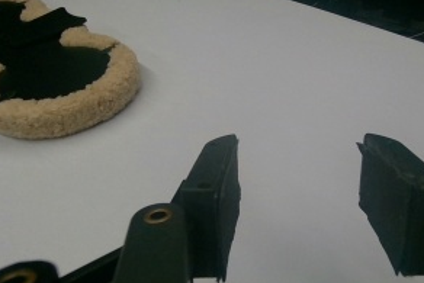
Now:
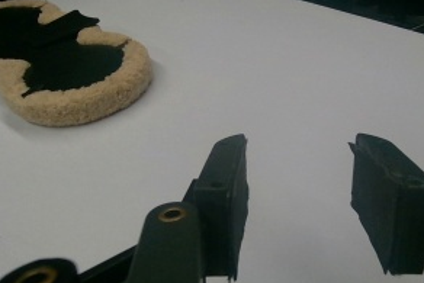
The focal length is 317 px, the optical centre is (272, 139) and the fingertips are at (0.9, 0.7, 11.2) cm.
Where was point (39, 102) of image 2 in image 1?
[8, 112]
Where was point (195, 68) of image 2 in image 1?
[187, 76]
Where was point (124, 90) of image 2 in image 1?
[106, 101]
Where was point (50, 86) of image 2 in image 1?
[22, 94]
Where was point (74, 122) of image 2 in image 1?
[48, 135]
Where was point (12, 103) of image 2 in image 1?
out of view
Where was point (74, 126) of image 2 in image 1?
[49, 140]
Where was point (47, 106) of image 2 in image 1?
[16, 117]
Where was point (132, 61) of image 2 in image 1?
[118, 68]
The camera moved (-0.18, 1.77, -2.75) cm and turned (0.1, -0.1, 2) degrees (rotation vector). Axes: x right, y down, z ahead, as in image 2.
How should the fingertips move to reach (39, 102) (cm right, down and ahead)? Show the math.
Same point in image 1: (8, 112)
Lens distortion: small
Corrected for the turn = (8, 112) rotated by (-0.1, 0.1, -2) degrees = (8, 122)
Disparity in x = 8 − 39 = -31 px
Pixels from centre = 8 − 272 = -264 px
Depth = (focal length × move right − pixels from centre × move ahead) ÷ disparity = (317 × (-0.18) − (-264) × (-2.75)) ÷ (-31) = (-57.06 − 726) ÷ (-31) = -783.06 ÷ (-31) = 25.3 cm
Right of the camera ≈ -18.8 cm
Down from the camera ≈ -3.0 cm
From the fingertips = (right, down, depth) − fingertips = (-18.8, -3.0, 25.3) − (0.9, 0.7, 11.2) = (-19.7, -3.7, 14.1) cm
Is that point where the fingertips would close? no
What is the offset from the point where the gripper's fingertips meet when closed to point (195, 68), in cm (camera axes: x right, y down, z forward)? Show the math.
Same point in image 1: (187, 76)
Lens distortion: small, but the point shifts too little to triangulate reliably
Depth ≈ 33.8 cm
Right of the camera = (x − centre x) × depth ÷ focal length = (195 − 272) × 33.8 ÷ 317 = -8.2 cm
Down from the camera = (y − centre y) × depth ÷ focal length = (68 − 139) × 33.8 ÷ 317 = -7.6 cm
From the fingertips = (right, down, depth) − fingertips = (-8.2, -7.6, 33.8) − (0.9, 0.7, 11.2) = (-9.1, -8.3, 22.6) cm
Is that point where the fingertips would close? no
